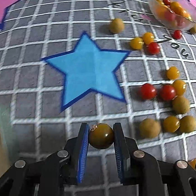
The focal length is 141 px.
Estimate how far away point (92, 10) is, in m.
0.251
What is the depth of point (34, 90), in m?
0.177
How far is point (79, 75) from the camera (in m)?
0.192
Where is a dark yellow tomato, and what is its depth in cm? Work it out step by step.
Position in the image: (101, 135)
Edge pixels: (101, 122), (101, 149)
Size in the image = 149 − 122 = 27 px
True size ≈ 2.3 cm
Distance = focal length × true size / size in the image = 141 × 2.3 / 27 = 12.0 cm
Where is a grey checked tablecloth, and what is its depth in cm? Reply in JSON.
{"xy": [53, 21], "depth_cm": 23.1}
